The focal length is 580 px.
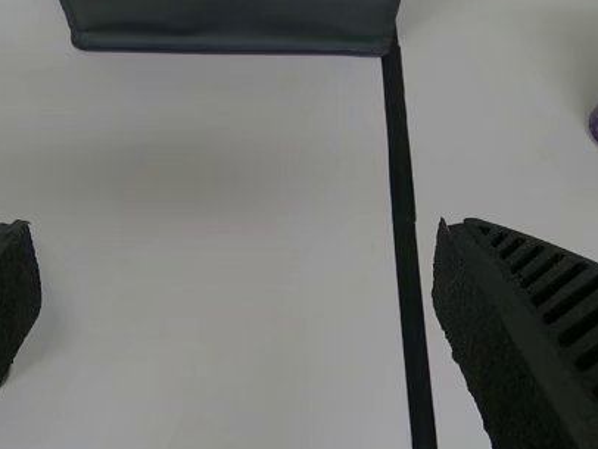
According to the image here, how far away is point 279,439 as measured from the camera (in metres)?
0.41

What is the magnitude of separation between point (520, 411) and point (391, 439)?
1.164ft

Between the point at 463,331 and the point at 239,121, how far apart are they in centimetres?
42.2

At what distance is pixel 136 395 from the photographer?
0.41 metres

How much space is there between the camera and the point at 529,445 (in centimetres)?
7.7

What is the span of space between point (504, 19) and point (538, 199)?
0.19 m

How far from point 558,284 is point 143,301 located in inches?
15.10

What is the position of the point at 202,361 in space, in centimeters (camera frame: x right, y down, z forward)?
(-7.0, 9.9, 42.3)

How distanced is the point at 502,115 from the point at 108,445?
1.374 ft

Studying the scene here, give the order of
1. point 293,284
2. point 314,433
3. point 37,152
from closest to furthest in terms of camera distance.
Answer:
point 314,433 → point 293,284 → point 37,152

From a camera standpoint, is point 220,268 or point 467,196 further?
point 467,196

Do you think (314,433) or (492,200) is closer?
(314,433)

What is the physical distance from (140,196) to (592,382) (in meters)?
0.43

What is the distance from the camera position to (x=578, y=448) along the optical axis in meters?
0.07

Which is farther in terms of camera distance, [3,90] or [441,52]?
[441,52]

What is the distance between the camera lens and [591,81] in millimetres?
539

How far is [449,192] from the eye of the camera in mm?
487

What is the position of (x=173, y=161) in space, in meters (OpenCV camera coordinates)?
(-0.107, -0.054, 0.484)

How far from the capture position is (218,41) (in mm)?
519

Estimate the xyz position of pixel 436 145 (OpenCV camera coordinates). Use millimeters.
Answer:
(119, -69, 503)

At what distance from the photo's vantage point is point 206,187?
18.75 inches

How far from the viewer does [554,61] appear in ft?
1.79

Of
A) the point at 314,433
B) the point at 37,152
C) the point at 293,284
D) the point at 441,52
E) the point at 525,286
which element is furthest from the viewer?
the point at 441,52
